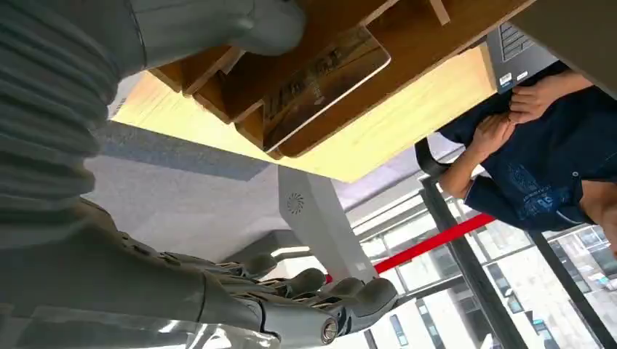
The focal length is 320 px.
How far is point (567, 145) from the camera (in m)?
0.71
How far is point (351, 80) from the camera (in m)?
0.10
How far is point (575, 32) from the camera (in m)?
0.19
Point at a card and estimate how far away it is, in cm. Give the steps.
Position in the image: (323, 80)
Endpoints: (263, 124), (377, 40)
Apparent size = √((377 − 263)² + (124 − 40)²) = 142 px
True size ≈ 5.3 cm
Depth = focal length × true size ÷ apparent size = 320 × 5.3 ÷ 142 = 11.9 cm
